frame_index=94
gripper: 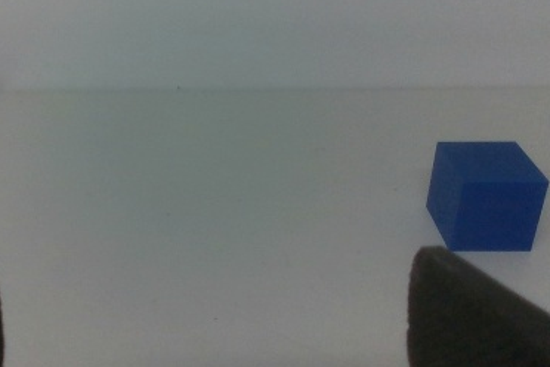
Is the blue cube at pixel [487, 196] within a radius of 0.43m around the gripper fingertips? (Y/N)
Y
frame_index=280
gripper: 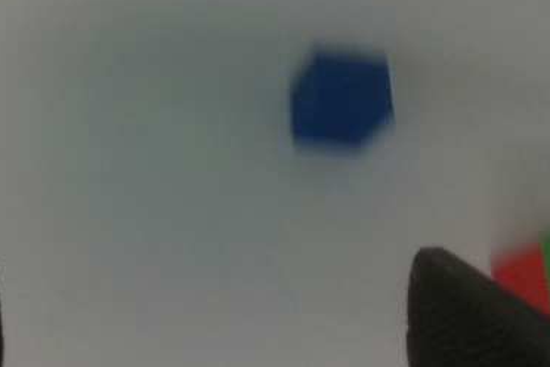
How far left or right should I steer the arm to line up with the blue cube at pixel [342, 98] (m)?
0.10m right
